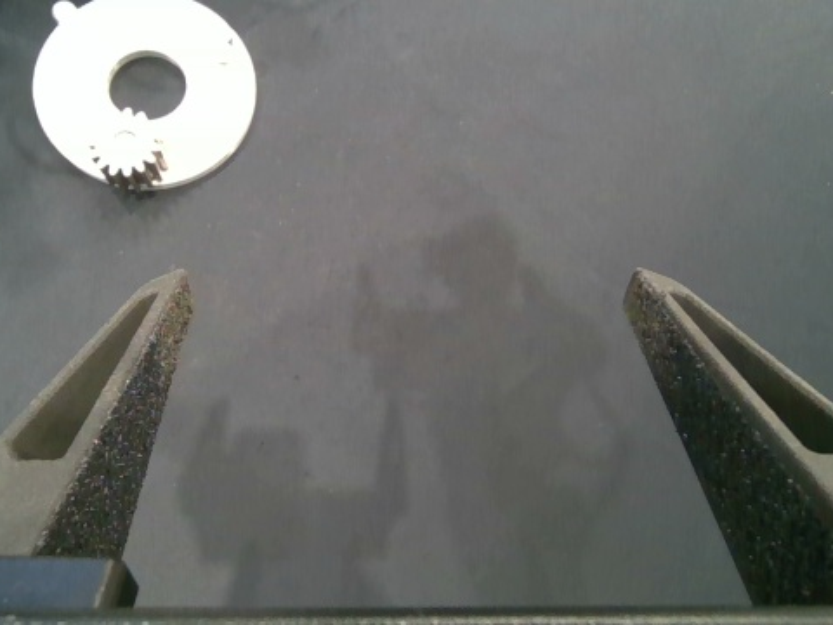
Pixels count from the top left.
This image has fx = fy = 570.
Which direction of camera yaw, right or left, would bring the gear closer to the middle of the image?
left
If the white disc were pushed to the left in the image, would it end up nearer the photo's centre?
no
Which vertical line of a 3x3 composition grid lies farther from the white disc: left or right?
right
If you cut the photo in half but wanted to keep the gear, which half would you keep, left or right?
left
